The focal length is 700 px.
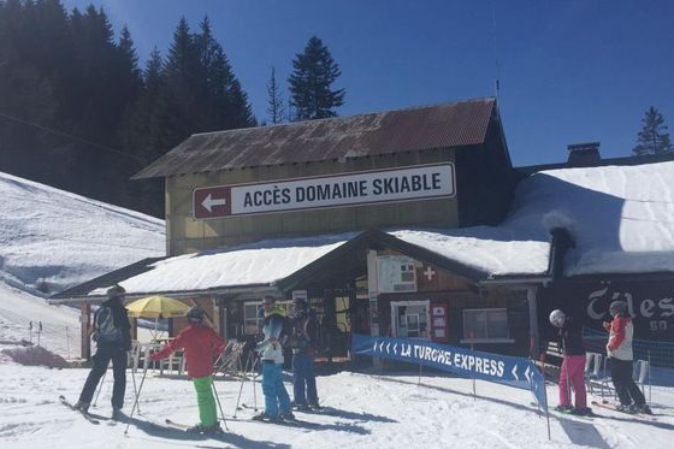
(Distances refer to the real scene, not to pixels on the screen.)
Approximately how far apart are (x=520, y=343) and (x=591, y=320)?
7.52 ft

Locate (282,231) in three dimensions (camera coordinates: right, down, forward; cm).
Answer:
(-176, 23, 2247)

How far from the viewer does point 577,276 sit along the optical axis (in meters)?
18.2

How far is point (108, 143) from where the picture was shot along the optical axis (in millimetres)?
64344

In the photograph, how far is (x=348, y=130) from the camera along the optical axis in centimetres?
2466

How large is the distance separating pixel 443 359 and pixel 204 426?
218 inches

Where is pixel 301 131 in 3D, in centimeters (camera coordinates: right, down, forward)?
(-130, -340, 2561)

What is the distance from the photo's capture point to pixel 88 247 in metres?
34.8

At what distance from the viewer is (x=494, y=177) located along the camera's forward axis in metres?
24.0

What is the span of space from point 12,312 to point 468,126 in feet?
56.0

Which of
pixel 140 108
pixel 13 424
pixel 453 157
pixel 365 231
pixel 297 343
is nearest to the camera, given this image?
pixel 13 424

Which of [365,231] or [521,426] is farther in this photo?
[365,231]

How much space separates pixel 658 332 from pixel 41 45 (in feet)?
219

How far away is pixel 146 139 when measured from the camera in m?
56.8

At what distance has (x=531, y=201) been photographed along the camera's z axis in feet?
78.2

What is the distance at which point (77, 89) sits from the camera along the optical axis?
69006mm

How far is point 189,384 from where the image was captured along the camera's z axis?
1343cm

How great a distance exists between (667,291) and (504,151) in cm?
1022

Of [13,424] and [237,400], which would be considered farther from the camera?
[237,400]

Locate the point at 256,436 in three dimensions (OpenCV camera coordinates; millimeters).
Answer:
(-907, 2400, 7936)

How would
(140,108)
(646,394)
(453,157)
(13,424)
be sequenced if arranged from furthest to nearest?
(140,108), (453,157), (646,394), (13,424)

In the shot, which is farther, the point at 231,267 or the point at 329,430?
the point at 231,267

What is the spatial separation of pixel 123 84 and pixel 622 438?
71.3 m
